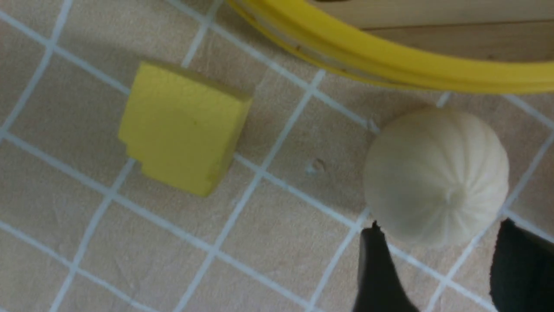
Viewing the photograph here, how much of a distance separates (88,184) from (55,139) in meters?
0.025

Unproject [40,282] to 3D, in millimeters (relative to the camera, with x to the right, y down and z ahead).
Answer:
(-117, 57, 188)

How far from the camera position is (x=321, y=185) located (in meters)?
0.175

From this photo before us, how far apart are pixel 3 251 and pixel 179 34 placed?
5.23 inches

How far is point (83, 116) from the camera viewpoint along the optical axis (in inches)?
6.82

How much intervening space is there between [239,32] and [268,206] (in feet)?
0.248

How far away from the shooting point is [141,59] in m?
0.168

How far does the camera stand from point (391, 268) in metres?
0.093

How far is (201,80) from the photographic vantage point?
0.136 m

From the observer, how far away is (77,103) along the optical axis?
17.2cm

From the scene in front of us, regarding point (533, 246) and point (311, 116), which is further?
point (311, 116)

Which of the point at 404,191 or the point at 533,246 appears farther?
the point at 404,191

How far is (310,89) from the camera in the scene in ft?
0.549

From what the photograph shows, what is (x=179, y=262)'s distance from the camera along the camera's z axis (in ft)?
0.601

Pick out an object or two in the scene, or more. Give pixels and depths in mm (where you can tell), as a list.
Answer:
- steamer basket [367, 56]: 94 mm
- off-white bun [434, 182]

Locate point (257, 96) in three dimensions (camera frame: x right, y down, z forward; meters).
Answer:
(-0.012, -0.028, 0.167)

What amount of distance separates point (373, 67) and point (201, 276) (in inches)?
5.14

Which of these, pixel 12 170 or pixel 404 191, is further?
pixel 12 170
